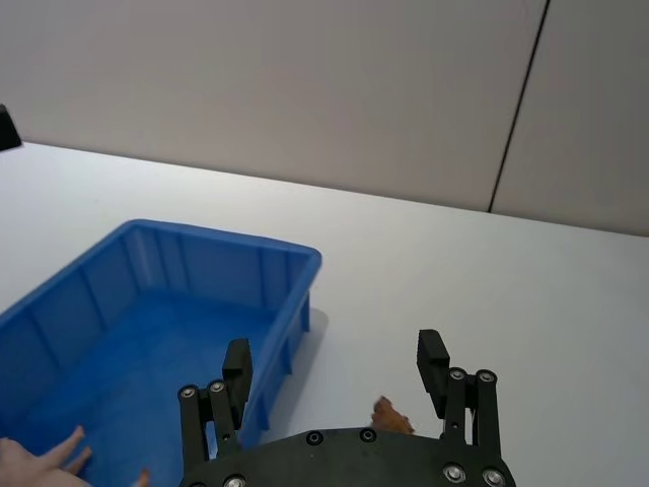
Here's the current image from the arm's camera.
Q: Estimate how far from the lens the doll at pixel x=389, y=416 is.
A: 201 mm
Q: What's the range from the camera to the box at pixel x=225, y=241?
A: 329 mm
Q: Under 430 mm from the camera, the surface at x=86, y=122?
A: no
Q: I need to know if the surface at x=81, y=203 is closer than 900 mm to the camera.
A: yes
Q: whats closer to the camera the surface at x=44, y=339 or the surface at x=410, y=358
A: the surface at x=44, y=339
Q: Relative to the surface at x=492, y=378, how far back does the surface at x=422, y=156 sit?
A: 367 mm
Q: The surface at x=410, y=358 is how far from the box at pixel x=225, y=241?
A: 178 mm
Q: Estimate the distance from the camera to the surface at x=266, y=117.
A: 540 mm
